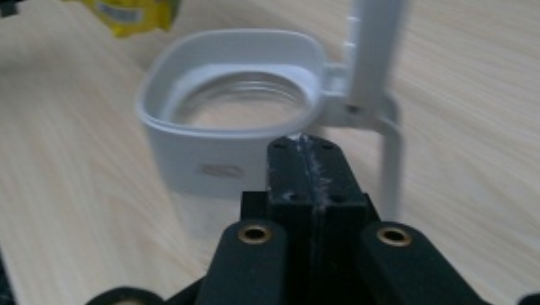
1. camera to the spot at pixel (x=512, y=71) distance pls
13.0 inches
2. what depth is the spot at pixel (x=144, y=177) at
10.8 inches
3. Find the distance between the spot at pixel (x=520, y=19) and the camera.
15.3 inches
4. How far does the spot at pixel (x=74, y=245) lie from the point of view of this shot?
9.4 inches
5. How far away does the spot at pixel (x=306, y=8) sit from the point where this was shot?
17.2 inches
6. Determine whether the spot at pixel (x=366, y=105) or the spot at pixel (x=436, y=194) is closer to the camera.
the spot at pixel (x=366, y=105)
